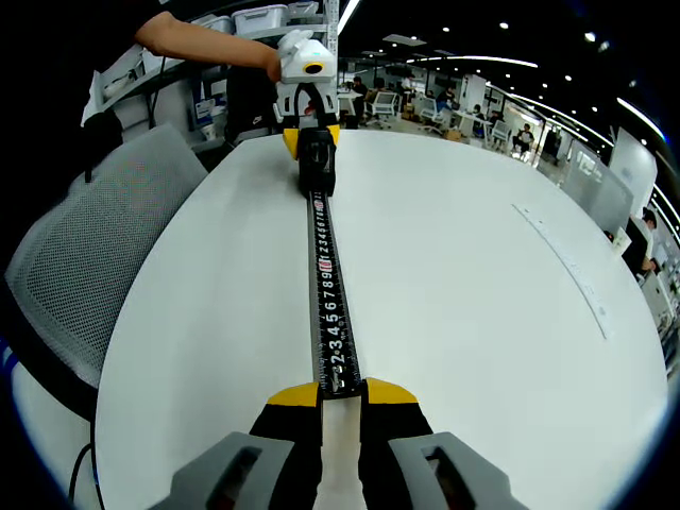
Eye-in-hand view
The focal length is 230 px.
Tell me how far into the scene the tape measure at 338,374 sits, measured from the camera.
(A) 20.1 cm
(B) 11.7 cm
B
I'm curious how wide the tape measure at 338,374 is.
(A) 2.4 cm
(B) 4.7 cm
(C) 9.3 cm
A
